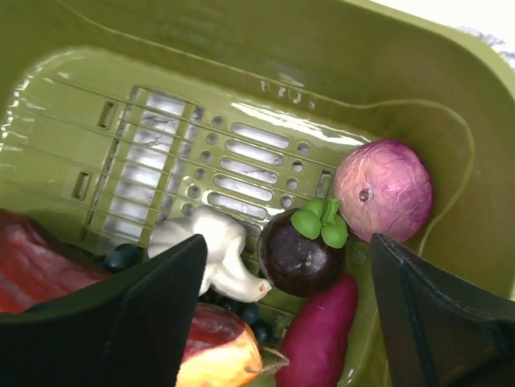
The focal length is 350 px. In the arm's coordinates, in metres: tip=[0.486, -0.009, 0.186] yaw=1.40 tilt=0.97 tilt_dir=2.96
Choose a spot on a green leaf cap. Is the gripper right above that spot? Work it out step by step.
Green leaf cap: pixel (307, 224)
Where the gripper would land: (290, 238)
Error right in the picture ≈ 0.012 m
Error up in the picture ≈ 0.009 m
Picture right, in the arm's axes = (cos(yaw), sin(yaw)) = (cos(1.40), sin(1.40)) = (0.170, 0.985)
Picture up, in the arm's axes = (-sin(yaw), cos(yaw)) = (-0.985, 0.170)
Move = error right × picture right + error up × picture up = 0.012 × (0.170, 0.985) + 0.009 × (-0.985, 0.170) = (-0.007, 0.013) m
Goal = tip + move = (0.486, -0.009) + (-0.007, 0.013) = (0.479, 0.004) m
Length of the move = √((-0.007)² + 0.013²) = 0.015 m
Lined up (within 0.02 m)? 0.015 < 0.02, so yes
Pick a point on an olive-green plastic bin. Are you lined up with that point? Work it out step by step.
Olive-green plastic bin: pixel (484, 161)
Where the gripper would land: (290, 238)
Error right in the picture ≈ 0.105 m
Error up in the picture ≈ 0.042 m
Picture right, in the arm's axes = (cos(yaw), sin(yaw)) = (cos(1.40), sin(1.40)) = (0.170, 0.985)
Picture up, in the arm's axes = (-sin(yaw), cos(yaw)) = (-0.985, 0.170)
Move = error right × picture right + error up × picture up = 0.105 × (0.170, 0.985) + 0.042 × (-0.985, 0.170) = (-0.024, 0.111) m
Goal = tip + move = (0.486, -0.009) + (-0.024, 0.111) = (0.462, 0.102) m
Length of the move = √((-0.024)² + 0.111²) = 0.114 m
Lined up (within 0.02 m)? 0.114 ≥ 0.02, so no
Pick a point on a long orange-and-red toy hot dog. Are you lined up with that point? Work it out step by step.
Long orange-and-red toy hot dog: pixel (9, 258)
Where the gripper would land: (290, 238)
Error right in the picture ≈ -0.185 m
Error up in the picture ≈ -0.014 m
Picture right, in the arm's axes = (cos(yaw), sin(yaw)) = (cos(1.40), sin(1.40)) = (0.170, 0.985)
Picture up, in the arm's axes = (-sin(yaw), cos(yaw)) = (-0.985, 0.170)
Move = error right × picture right + error up × picture up = -0.185 × (0.170, 0.985) + (-0.014) × (-0.985, 0.170) = (-0.018, -0.185) m
Goal = tip + move = (0.486, -0.009) + (-0.018, -0.185) = (0.468, -0.194) m
Length of the move = √((-0.018)² + (-0.185)²) = 0.186 m
Lined up (within 0.02 m)? 0.186 ≥ 0.02, so no
